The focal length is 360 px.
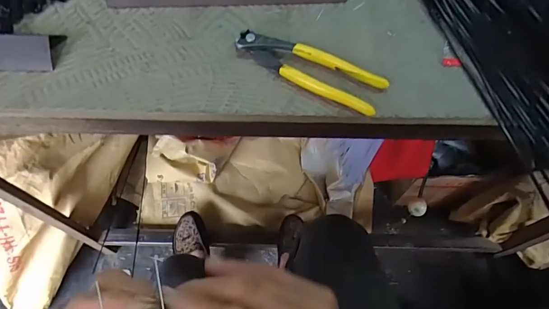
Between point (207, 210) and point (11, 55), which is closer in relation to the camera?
point (11, 55)

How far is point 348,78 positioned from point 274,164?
74.2 centimetres

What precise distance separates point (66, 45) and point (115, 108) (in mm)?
109

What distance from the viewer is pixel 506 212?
92.5 cm

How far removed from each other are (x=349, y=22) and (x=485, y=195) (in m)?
0.82

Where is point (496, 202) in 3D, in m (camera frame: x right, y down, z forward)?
(0.576, 0.123, 0.940)

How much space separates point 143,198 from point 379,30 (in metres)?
0.84

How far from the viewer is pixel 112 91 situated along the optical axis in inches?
14.64

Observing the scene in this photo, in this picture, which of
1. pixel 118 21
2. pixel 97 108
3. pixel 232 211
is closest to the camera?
pixel 97 108

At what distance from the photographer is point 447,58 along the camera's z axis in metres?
0.40

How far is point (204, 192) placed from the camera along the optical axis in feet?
3.36

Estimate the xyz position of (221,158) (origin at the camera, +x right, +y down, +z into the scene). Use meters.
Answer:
(-0.145, 0.011, 0.994)

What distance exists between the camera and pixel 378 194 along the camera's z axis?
4.053 feet

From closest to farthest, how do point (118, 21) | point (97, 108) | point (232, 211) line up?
point (97, 108), point (118, 21), point (232, 211)

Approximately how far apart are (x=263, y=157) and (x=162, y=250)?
1.335 feet

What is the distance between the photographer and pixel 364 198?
1178 mm

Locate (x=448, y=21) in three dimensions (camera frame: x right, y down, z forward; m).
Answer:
(0.210, -0.161, 0.438)

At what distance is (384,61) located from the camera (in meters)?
0.41

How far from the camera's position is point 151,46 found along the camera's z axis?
15.86 inches

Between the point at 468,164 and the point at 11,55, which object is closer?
the point at 11,55

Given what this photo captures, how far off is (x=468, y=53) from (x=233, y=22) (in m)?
0.28

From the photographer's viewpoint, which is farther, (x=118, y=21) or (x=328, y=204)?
(x=328, y=204)

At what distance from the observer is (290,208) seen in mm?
1083
